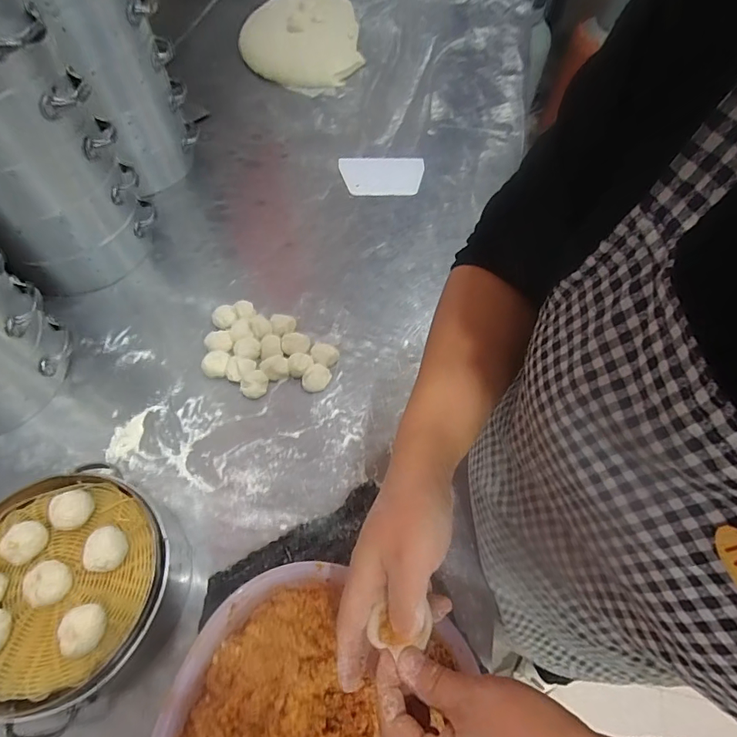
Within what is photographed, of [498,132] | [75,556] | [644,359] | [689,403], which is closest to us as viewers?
[689,403]

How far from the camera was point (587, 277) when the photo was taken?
24.5cm

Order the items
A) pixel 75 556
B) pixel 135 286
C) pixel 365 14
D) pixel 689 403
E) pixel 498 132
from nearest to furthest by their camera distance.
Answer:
pixel 689 403
pixel 75 556
pixel 135 286
pixel 498 132
pixel 365 14

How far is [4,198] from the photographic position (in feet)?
1.666

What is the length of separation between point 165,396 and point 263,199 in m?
0.371

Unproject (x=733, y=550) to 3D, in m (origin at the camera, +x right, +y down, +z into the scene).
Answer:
(0.154, 0.077, 0.188)

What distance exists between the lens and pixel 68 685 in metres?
0.368

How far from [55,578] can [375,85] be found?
3.177ft

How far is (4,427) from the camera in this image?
52.8 cm

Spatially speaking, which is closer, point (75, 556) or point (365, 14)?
point (75, 556)

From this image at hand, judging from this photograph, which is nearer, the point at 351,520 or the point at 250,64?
the point at 351,520

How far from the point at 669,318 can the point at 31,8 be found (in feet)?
2.069

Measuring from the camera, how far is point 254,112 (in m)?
0.857

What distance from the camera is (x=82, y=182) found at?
0.560 metres

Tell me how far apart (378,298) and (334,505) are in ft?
0.973

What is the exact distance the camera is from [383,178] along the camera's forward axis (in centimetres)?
77.5

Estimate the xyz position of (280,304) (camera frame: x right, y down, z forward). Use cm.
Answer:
(-12.4, -9.0, 62.4)

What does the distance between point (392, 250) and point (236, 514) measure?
0.440 m

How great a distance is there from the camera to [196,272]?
656 millimetres

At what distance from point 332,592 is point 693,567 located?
0.927 ft

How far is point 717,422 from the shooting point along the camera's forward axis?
172 mm

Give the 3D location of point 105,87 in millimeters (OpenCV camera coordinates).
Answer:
(-365, -389, 618)

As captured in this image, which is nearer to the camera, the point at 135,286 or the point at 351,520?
the point at 351,520
